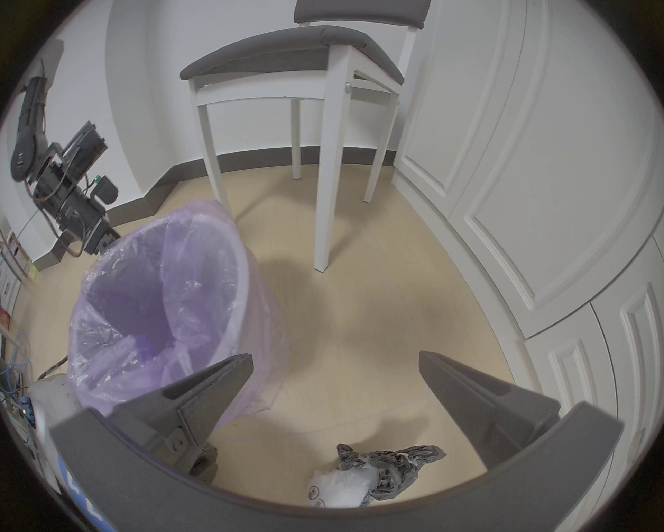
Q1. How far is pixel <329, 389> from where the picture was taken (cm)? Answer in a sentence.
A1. It's roughly 28.6 centimeters from the lens.

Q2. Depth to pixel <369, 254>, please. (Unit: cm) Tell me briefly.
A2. Somewhere near 48.6 centimeters.

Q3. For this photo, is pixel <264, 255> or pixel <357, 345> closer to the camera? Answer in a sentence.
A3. Pixel <357, 345> is the nearer one.

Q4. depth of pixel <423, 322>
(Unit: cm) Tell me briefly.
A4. Roughly 37.7 centimeters from the viewpoint.

